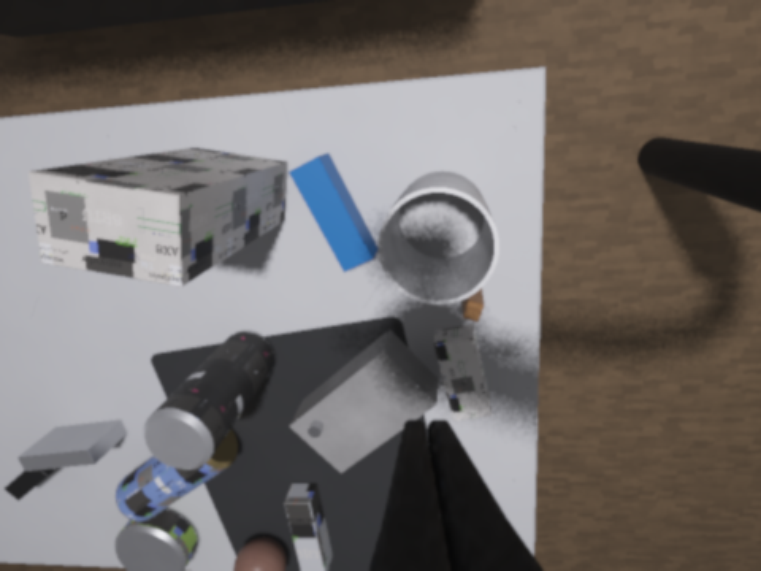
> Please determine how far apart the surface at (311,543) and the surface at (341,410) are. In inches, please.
7.4
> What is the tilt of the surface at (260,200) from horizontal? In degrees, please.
90
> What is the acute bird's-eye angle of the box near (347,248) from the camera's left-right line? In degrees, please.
63
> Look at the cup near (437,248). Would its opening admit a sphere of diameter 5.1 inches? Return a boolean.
False
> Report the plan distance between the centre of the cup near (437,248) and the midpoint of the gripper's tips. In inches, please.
0.6
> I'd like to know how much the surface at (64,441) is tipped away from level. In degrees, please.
90
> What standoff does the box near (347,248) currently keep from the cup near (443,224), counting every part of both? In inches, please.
0.9
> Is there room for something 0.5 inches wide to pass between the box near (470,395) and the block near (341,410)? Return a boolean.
False
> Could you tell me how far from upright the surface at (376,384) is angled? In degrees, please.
90
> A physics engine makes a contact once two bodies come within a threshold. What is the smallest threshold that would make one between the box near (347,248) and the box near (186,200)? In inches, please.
0.4
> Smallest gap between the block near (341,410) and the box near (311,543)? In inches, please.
2.7
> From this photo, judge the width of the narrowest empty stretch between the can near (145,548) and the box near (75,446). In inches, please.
3.9
